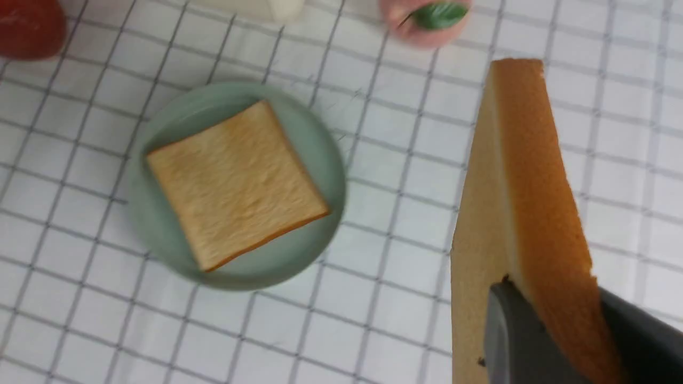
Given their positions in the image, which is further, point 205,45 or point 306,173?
point 205,45

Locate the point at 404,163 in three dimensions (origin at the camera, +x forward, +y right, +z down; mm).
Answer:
(424, 47, -33)

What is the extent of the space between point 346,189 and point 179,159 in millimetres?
139

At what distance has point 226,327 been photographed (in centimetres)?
40.5

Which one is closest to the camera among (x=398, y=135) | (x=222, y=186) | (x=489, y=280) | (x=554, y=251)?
(x=554, y=251)

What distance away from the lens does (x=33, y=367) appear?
412 mm

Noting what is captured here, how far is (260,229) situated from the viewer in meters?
0.387

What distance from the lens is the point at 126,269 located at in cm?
41.9

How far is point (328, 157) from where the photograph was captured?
16.42 inches

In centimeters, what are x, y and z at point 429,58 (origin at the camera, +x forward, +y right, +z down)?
(44.7, 7.3, -13.1)

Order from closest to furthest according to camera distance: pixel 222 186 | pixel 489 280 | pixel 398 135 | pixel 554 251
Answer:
pixel 554 251
pixel 489 280
pixel 222 186
pixel 398 135

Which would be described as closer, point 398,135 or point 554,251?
point 554,251

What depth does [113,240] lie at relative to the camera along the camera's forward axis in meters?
0.423

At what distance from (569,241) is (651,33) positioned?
0.438 meters

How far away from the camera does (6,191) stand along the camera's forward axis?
16.98 inches

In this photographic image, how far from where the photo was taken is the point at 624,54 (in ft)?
1.444

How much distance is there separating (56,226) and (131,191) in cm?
7.8

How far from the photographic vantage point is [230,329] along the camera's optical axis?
1.328ft

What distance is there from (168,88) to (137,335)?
0.715ft

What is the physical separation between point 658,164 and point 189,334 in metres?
0.420

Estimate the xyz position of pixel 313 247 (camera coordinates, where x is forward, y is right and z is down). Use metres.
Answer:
(0.405, -0.032, 0.039)

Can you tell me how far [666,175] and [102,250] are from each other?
0.486 metres
